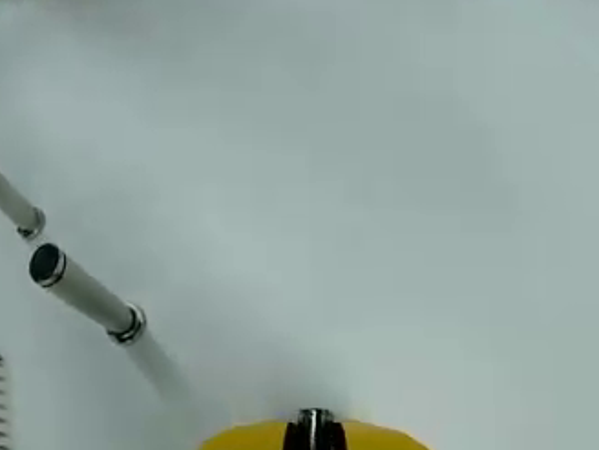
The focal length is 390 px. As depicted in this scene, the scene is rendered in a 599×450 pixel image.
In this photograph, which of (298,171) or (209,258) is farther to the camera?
(298,171)

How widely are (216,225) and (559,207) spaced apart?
164 mm

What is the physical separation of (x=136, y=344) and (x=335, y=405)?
0.248 feet

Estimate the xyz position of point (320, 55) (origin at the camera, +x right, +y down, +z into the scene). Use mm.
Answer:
(12, -101, 216)

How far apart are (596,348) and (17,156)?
12.42 inches

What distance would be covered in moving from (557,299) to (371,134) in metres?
0.115

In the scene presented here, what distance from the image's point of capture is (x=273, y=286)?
0.467 feet

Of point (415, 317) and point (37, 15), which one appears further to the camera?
point (37, 15)

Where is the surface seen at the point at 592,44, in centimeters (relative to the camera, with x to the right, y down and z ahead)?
(28.1, -18.1, 26.4)

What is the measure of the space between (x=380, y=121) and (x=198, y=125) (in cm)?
9.1

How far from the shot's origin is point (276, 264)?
0.147 m

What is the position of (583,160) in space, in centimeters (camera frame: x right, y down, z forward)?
(16.6, -4.2, 18.1)

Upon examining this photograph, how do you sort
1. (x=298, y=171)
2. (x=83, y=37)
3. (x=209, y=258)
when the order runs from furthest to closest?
(x=83, y=37)
(x=298, y=171)
(x=209, y=258)

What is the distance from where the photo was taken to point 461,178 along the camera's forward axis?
0.169m

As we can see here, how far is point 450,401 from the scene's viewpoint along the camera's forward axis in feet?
0.392

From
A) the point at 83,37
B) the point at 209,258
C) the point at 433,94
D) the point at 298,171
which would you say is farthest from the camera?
the point at 83,37

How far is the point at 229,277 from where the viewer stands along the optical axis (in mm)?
144

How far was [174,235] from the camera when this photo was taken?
154mm

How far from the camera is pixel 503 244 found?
152mm

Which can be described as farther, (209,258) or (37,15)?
(37,15)

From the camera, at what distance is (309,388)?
12.3 centimetres

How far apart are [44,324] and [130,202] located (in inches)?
2.62

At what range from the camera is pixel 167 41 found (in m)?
0.229
